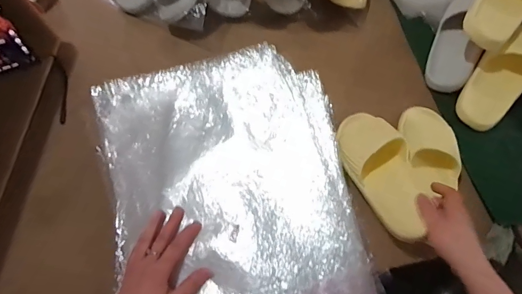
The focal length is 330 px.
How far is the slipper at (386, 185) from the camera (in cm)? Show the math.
Opposite edges: (362, 113), (398, 239)
Real size across the line of sight ≈ 21.3 cm
Size in the image = √((398 - 362)² + (239 - 113)²) = 131 px
Distance from the camera = focal length × real size / size in the image = 330 × 21.3 / 131 = 53.7 cm
